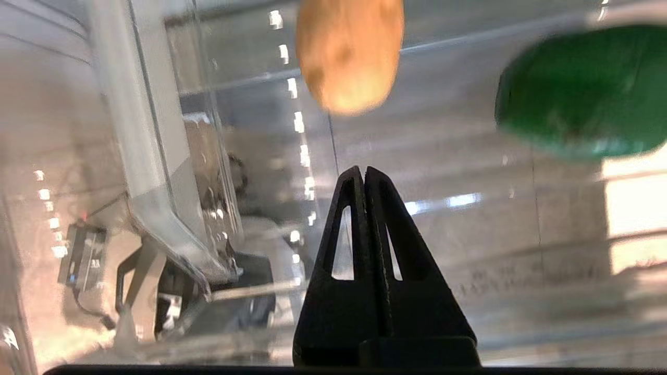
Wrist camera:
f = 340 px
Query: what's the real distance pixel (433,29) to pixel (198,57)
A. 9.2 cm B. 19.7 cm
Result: B. 19.7 cm
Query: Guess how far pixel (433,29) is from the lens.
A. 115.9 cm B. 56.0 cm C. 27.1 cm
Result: C. 27.1 cm
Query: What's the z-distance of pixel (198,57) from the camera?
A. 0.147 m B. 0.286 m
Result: B. 0.286 m
